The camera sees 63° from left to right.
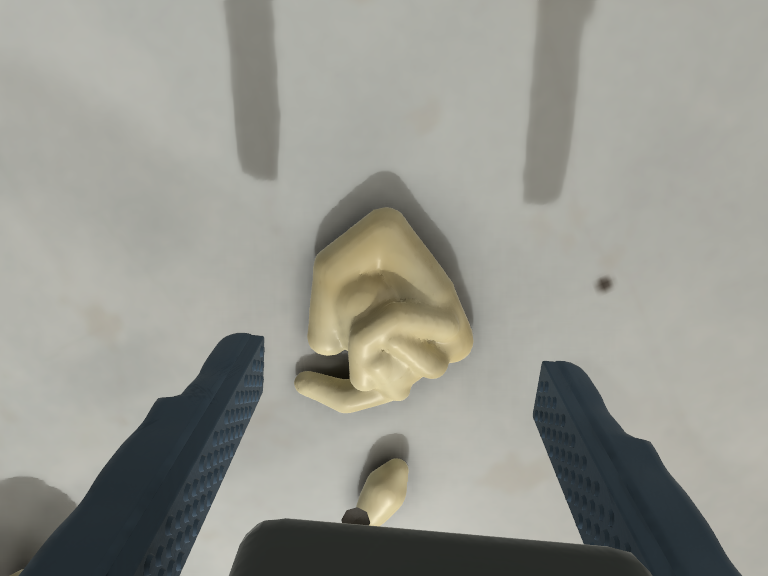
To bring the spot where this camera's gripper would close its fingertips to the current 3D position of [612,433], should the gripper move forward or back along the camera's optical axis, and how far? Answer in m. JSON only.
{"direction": "back", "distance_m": 0.039}

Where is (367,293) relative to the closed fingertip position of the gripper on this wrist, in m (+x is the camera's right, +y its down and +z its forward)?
(-0.009, -0.022, 0.018)

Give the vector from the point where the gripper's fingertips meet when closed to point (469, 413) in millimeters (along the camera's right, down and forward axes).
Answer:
(25, 19, 45)

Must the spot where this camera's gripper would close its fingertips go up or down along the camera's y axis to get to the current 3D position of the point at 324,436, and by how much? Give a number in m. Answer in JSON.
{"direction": "down", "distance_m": 0.028}

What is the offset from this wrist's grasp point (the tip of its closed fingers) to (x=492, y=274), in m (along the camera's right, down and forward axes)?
(0.030, -0.028, 0.030)

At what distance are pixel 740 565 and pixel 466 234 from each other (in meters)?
0.16

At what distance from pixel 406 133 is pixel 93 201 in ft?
0.32

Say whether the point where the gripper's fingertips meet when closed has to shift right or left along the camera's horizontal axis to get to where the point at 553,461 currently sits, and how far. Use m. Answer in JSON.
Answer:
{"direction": "right", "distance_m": 0.035}

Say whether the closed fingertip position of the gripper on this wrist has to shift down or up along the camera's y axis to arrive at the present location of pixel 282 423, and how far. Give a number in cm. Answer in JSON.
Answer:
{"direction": "down", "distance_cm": 2.3}

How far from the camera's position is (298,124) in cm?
18.4

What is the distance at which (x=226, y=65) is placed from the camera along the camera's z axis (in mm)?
180

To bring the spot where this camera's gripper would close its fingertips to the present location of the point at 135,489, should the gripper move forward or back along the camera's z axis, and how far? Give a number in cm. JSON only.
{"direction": "back", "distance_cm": 6.8}

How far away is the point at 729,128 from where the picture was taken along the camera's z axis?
18.2 centimetres

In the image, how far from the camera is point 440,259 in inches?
7.71

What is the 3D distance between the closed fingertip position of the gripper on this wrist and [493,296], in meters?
0.05

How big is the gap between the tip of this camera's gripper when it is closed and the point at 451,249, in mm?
48

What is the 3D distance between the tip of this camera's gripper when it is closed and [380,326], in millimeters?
20

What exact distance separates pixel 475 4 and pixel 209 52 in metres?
0.08

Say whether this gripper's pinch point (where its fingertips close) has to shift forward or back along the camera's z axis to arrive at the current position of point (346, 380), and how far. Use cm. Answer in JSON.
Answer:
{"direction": "forward", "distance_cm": 3.8}

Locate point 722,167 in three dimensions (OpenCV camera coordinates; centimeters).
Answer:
(10.0, -3.6, 18.5)
